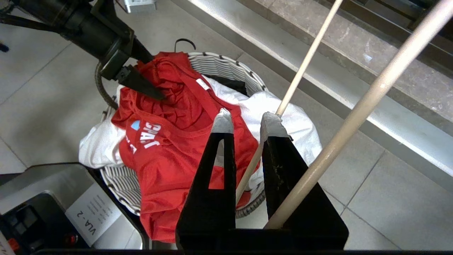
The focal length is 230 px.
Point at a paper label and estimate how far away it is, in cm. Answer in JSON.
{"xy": [93, 213], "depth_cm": 51.0}
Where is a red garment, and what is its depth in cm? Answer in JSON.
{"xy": [167, 125], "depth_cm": 38.5}
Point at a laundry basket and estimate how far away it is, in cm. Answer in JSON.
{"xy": [211, 64], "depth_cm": 51.9}
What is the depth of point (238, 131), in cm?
40.5
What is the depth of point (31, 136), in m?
0.845
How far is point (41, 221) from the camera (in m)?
0.524
